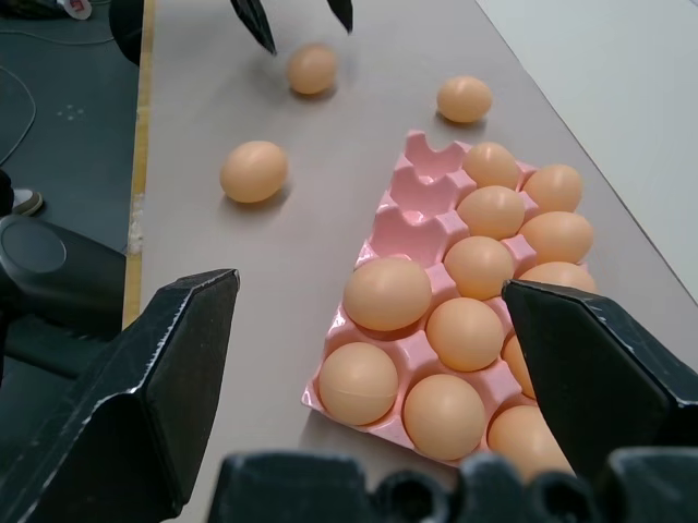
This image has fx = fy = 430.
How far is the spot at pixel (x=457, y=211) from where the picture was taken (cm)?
28.9 cm
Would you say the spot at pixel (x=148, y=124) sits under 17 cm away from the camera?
no
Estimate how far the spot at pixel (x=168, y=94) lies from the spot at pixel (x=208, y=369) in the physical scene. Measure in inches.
13.8 in
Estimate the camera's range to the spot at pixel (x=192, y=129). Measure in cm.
34.4 cm
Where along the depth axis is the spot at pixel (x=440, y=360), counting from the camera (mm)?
221 mm
